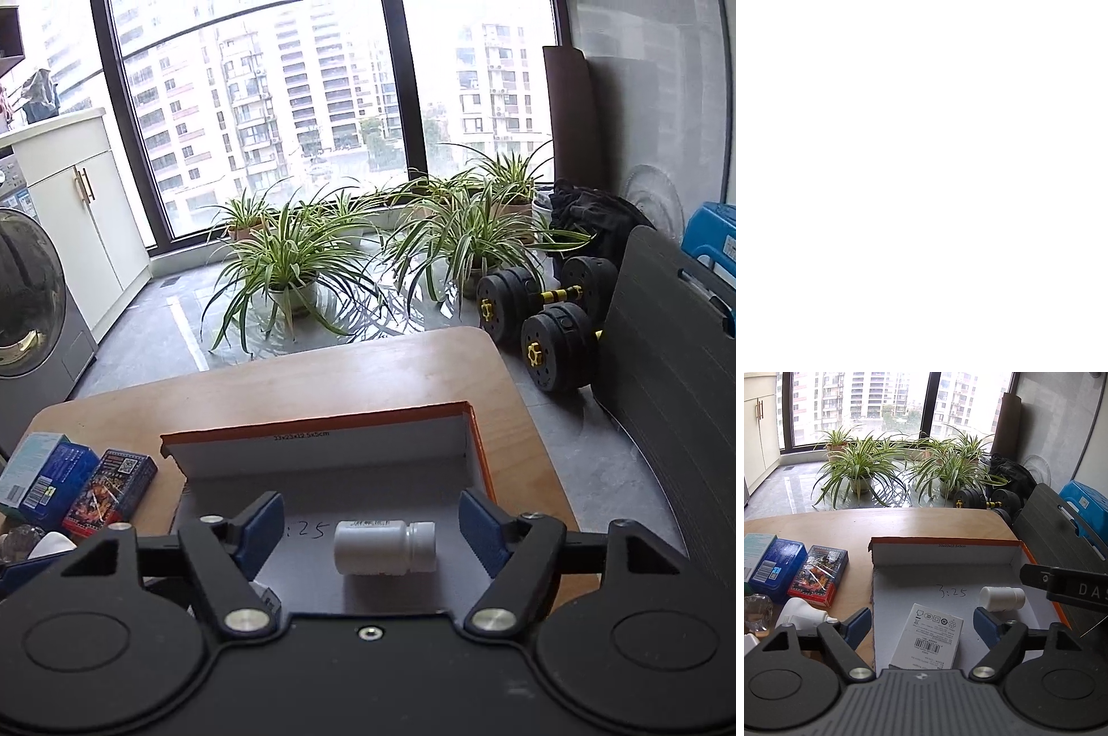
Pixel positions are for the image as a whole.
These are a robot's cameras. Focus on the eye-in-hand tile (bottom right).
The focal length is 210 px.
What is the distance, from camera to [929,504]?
3.789 feet

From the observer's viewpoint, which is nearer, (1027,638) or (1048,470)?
(1027,638)

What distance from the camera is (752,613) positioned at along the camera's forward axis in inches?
6.77

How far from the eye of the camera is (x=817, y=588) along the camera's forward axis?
0.225 meters

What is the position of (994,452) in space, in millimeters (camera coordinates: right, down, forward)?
(535, -808, 1453)

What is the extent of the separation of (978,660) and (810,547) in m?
0.268

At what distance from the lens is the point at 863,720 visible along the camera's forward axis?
0.121 feet

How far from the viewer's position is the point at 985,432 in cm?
161.1

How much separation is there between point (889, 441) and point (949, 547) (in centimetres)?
144.0

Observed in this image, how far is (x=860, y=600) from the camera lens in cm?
24.6

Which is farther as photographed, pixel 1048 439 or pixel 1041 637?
pixel 1048 439

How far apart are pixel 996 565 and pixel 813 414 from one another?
6.001 ft

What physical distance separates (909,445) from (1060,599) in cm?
170.3

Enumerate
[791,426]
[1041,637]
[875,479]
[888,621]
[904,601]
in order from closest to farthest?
[1041,637] < [888,621] < [904,601] < [875,479] < [791,426]

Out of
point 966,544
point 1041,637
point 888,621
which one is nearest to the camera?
point 1041,637

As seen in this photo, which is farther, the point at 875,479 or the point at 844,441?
the point at 844,441

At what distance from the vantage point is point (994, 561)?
1.037ft

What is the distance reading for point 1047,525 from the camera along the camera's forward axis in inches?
28.16

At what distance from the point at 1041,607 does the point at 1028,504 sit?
688 mm

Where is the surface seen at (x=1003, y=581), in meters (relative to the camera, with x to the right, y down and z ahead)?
(0.117, 0.040, 0.298)

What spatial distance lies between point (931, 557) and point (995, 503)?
3.062 feet

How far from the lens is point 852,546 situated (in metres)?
0.311

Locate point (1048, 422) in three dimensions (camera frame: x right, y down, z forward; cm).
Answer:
(86.0, -93.7, 107.1)
